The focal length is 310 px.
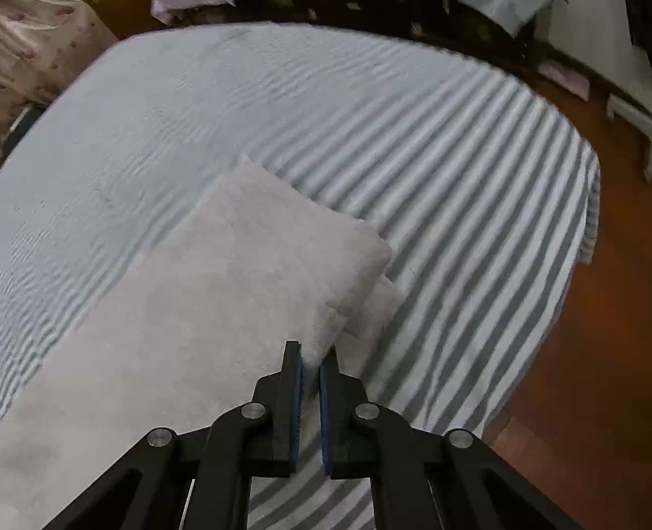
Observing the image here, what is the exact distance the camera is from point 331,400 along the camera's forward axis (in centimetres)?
8.3

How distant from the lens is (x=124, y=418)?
0.135 meters

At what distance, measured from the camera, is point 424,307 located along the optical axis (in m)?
0.149

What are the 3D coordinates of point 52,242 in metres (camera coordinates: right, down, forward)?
(-0.319, -0.030, 0.249)

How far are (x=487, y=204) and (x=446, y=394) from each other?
113 millimetres

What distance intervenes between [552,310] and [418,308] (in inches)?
3.13

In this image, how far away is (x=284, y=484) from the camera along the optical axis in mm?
127

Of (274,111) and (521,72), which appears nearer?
(274,111)

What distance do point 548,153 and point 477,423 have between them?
194 millimetres

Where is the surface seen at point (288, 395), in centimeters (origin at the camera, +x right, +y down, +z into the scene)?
(-1.1, 3.8, 8.3)

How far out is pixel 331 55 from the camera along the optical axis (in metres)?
0.273

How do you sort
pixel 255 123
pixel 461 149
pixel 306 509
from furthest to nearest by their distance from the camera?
pixel 255 123 → pixel 461 149 → pixel 306 509

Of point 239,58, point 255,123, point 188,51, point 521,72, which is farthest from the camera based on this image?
point 521,72

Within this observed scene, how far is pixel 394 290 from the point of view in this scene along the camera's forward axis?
15.2 cm

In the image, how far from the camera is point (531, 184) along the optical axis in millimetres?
166

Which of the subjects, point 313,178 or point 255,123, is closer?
point 313,178

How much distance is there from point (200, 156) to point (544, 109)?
0.310 m

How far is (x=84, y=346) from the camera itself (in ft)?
0.533

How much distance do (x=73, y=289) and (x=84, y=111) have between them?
50.1 cm

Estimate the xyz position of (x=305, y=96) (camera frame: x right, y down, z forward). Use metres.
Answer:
(-0.017, -0.150, 0.243)

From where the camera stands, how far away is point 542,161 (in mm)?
172
